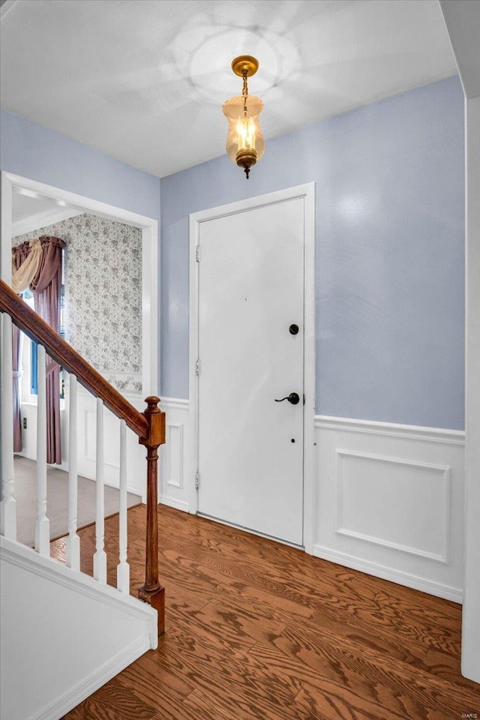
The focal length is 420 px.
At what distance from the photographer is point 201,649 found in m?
1.75

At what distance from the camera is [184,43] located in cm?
188

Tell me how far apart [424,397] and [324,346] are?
2.07 ft

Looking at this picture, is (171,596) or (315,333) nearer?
(171,596)

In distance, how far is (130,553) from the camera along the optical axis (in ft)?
8.39

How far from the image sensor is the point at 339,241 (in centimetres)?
247

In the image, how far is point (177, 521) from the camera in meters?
3.04

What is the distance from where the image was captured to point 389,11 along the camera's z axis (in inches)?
66.8

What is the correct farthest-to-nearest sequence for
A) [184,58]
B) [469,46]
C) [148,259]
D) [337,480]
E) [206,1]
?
[148,259] > [337,480] > [184,58] > [206,1] > [469,46]

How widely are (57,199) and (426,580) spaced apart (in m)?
3.09

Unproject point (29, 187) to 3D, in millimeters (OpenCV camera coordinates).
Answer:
(-1265, -1040, 2535)

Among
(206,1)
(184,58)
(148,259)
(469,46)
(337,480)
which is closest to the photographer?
(469,46)

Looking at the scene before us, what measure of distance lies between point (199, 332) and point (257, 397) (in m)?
0.69

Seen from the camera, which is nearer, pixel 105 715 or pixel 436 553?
pixel 105 715

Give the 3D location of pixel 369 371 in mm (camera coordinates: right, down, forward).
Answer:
(729, 66, 2377)

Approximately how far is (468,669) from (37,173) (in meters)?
3.30

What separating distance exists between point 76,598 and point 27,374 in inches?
159

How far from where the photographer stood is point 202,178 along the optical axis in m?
3.10

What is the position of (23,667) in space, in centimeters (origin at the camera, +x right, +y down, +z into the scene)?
(-67, 96, 131)

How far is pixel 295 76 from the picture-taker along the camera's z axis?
2111mm

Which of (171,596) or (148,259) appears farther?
(148,259)

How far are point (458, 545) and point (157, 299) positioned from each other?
8.46 ft

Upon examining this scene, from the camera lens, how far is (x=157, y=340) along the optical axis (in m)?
3.37
